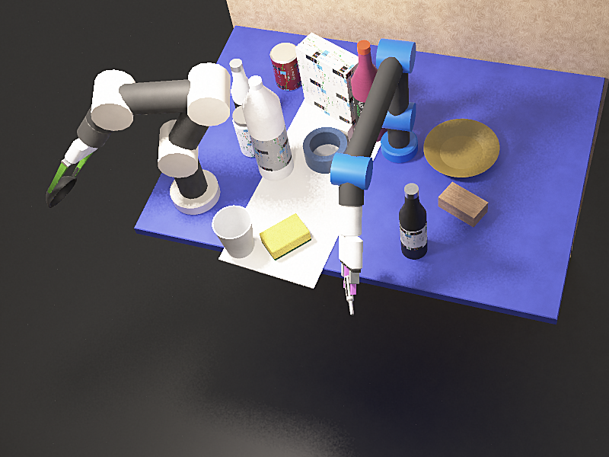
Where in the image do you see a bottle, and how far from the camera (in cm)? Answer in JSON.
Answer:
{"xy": [412, 225], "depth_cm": 193.6}

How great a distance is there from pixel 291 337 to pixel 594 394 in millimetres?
957

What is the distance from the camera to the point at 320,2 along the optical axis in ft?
7.818

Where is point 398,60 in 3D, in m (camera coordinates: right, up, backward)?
(0.204, 0.364, -1.958)

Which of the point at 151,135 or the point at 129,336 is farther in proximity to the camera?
the point at 151,135

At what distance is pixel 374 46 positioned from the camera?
2.440 m

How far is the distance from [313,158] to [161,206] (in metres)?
0.393

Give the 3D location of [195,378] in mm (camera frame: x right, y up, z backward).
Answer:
(-353, -486, -2917)

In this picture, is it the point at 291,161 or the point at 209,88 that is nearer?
the point at 209,88

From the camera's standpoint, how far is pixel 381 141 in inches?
87.13

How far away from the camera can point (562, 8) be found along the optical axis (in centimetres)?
214.7

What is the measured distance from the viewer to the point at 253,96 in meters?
2.009

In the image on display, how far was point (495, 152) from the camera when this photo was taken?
2.164 metres

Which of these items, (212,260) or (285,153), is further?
(212,260)

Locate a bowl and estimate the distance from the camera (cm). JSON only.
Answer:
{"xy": [60, 190], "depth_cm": 221.7}

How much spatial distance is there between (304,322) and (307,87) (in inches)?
37.93

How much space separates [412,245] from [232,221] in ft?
1.383

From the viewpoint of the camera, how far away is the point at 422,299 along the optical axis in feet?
9.753

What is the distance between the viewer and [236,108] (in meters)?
2.196
